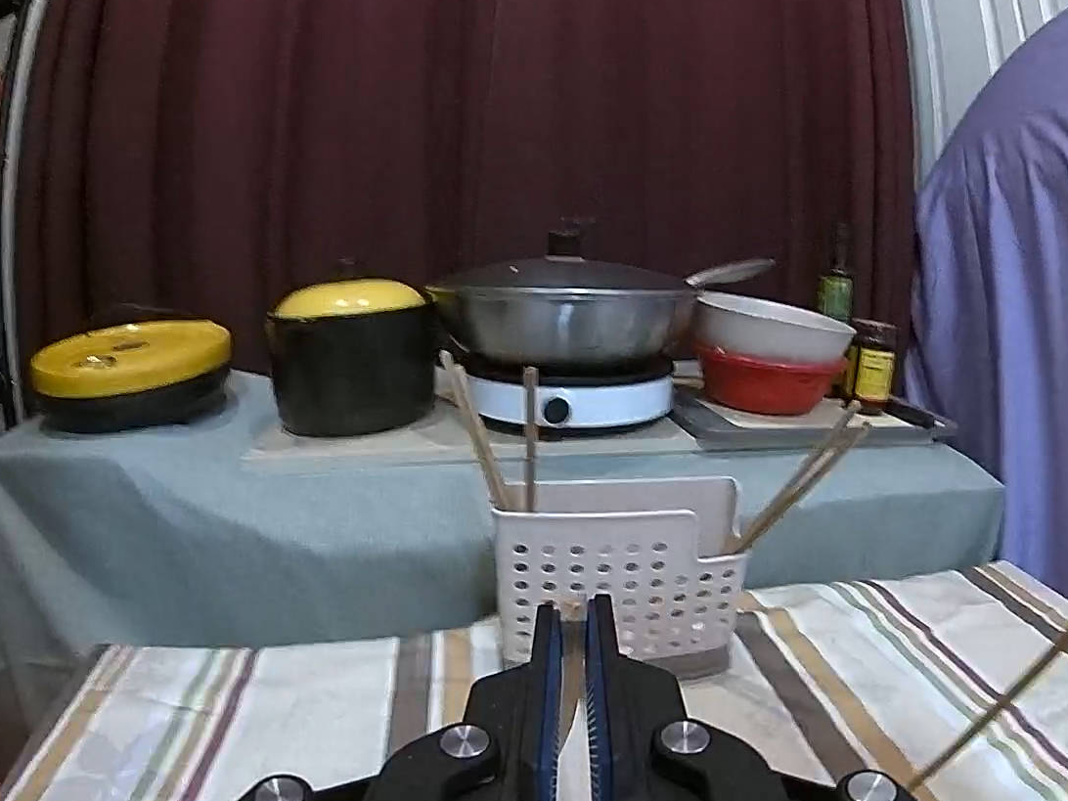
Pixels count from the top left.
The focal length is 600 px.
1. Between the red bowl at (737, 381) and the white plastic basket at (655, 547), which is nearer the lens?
The white plastic basket is nearer the lens.
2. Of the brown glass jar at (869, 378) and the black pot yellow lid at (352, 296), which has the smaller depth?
The black pot yellow lid, I think.
